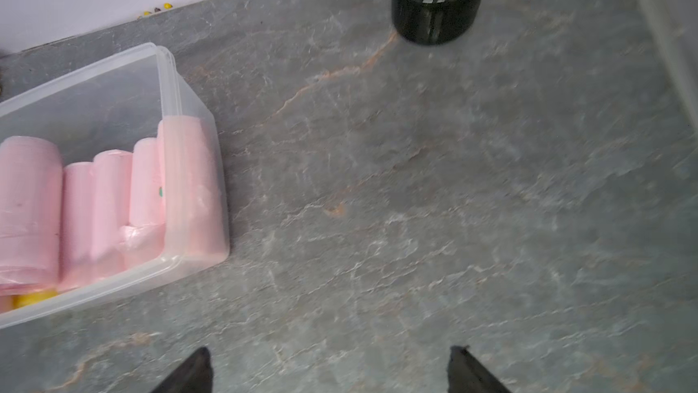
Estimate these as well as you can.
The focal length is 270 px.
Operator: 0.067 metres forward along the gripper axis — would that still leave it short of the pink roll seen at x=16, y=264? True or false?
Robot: True
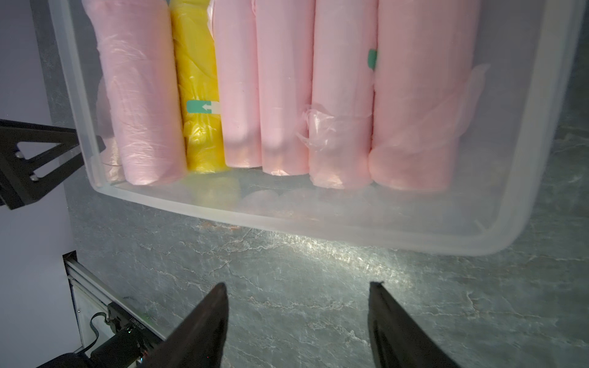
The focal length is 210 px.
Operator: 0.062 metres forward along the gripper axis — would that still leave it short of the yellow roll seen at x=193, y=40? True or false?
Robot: True
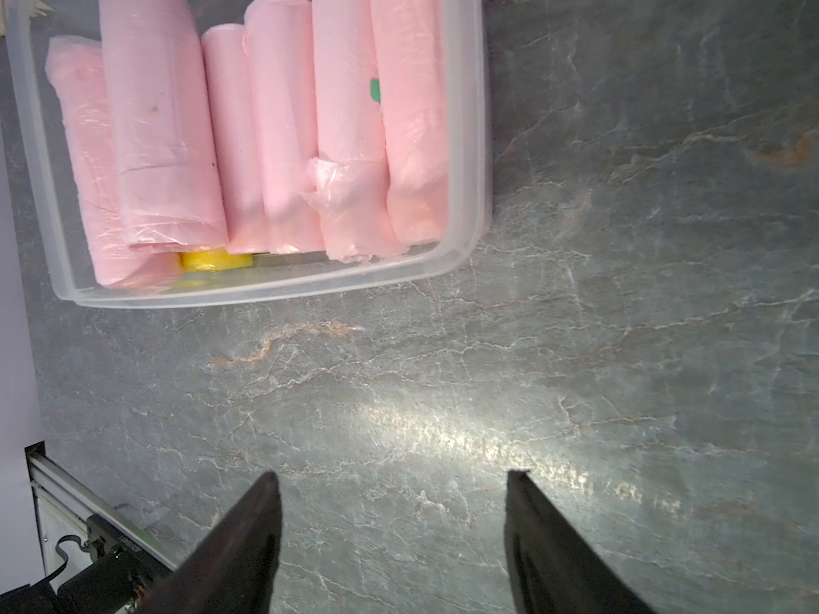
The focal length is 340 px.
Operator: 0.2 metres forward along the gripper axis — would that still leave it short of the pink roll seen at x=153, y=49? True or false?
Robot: False
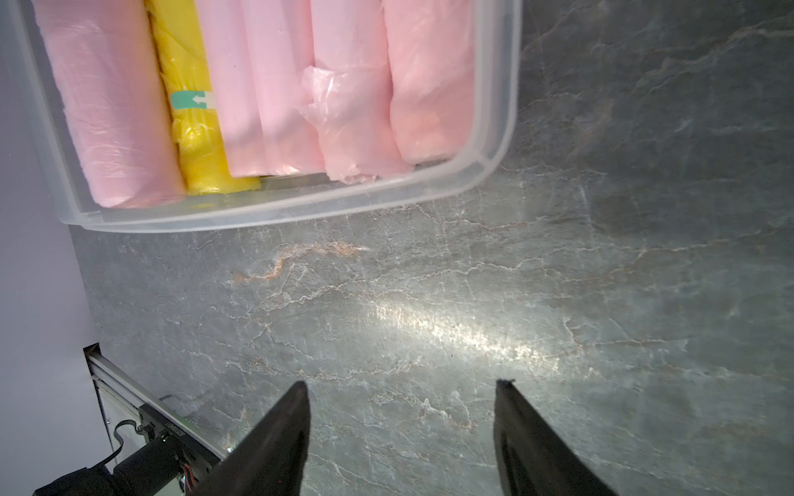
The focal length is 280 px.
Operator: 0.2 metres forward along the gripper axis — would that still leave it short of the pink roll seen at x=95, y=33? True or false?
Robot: False
